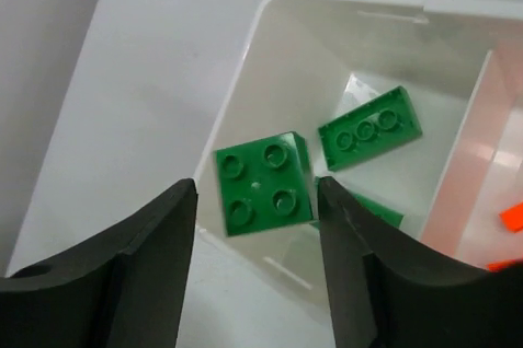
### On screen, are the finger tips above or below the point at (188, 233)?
above

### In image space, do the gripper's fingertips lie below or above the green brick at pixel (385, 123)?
below

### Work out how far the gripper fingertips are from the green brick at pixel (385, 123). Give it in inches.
5.7

